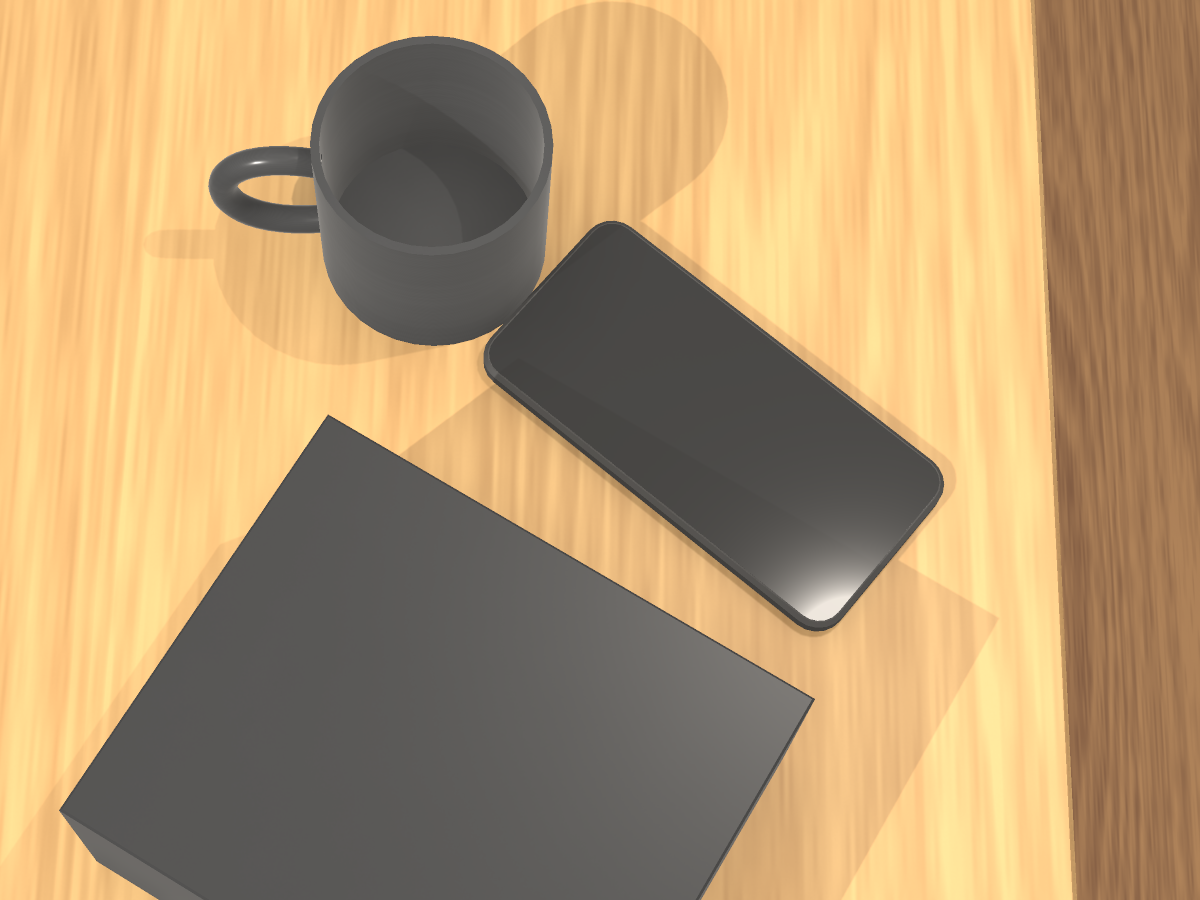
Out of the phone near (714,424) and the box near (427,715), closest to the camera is the box.
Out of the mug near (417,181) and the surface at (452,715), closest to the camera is the surface at (452,715).
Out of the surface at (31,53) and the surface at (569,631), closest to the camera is the surface at (569,631).
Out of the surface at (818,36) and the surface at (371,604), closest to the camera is the surface at (371,604).
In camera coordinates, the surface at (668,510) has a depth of 89.2 centimeters.
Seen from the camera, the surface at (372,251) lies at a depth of 84.9 centimeters.
